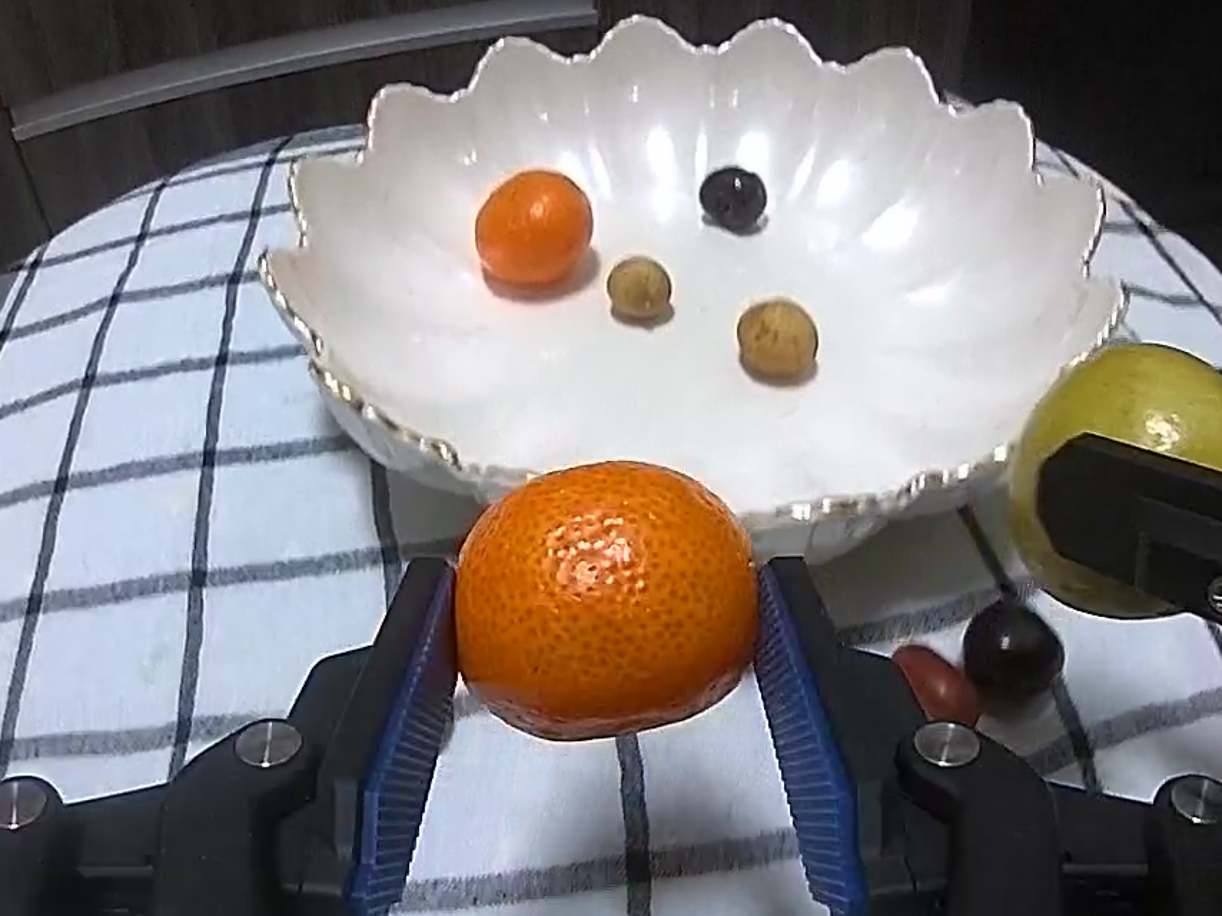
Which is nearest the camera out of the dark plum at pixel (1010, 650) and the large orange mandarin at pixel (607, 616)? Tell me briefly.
The large orange mandarin, by the look of it.
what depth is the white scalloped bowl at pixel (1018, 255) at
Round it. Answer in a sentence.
I'd estimate 29 centimeters.
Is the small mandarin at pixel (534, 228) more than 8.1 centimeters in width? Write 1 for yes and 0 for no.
0
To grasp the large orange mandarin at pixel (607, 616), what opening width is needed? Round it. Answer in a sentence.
It measures about 4 centimeters.
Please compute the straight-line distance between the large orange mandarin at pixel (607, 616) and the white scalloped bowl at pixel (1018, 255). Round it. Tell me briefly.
Roughly 25 centimeters.
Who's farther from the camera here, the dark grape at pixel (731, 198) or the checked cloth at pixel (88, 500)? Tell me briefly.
Looks like the dark grape.
